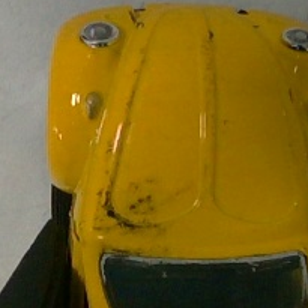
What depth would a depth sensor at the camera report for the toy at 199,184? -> approximately 3.1 inches
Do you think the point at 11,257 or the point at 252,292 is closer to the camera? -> the point at 252,292
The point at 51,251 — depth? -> approximately 3.5 inches
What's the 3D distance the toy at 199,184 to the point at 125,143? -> approximately 0.4 inches
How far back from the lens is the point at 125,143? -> approximately 3.1 inches
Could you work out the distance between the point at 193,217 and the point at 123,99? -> approximately 0.7 inches
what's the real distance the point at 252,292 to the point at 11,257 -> approximately 2.2 inches
